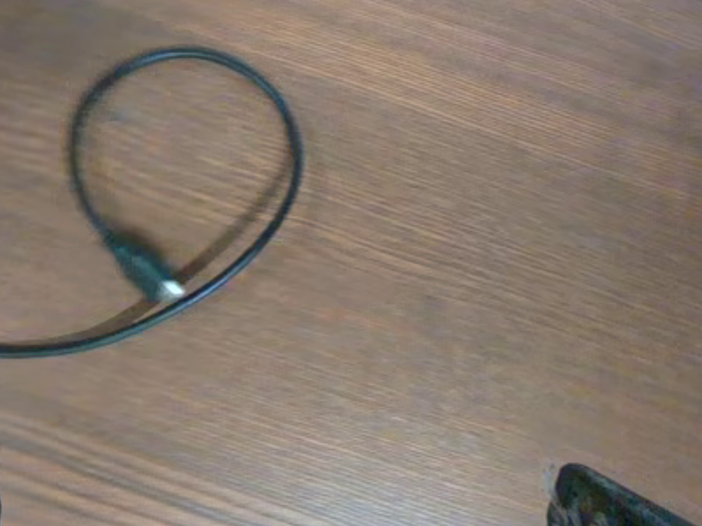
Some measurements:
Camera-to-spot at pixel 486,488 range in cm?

I'd say 32.7cm.

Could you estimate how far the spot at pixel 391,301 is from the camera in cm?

Looks like 33.3cm.

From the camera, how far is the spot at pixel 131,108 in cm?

Its depth is about 31.5cm.

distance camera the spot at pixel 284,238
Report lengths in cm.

About 32.4cm.

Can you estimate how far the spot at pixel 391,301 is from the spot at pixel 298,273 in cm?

It's about 5.6cm.

